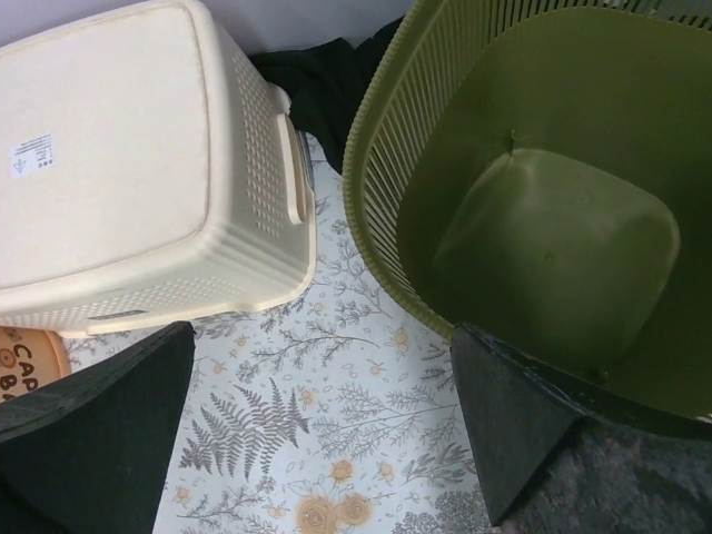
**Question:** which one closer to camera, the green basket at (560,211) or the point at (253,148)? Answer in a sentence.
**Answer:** Comparing how far the green basket at (560,211) and the point at (253,148) are from the camera, the nearer is the point at (253,148).

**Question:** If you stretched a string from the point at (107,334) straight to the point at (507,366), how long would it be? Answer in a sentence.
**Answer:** The distance of the point at (107,334) from the point at (507,366) is about 56.8 cm.

